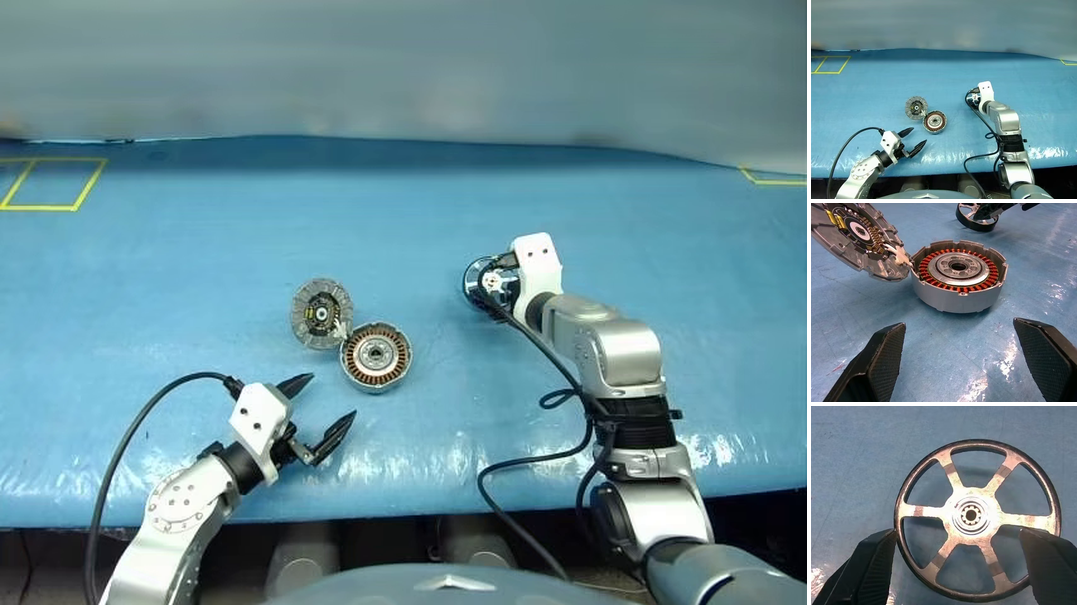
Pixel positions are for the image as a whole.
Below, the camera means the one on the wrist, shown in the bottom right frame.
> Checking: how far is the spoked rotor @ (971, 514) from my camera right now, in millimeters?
108 millimeters
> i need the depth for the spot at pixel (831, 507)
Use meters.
0.148 meters
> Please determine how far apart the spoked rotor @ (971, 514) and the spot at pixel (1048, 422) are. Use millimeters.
125 millimeters
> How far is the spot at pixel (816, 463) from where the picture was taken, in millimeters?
163 millimeters
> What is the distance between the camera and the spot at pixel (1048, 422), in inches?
7.0 inches
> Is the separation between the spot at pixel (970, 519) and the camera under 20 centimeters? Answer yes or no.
Yes
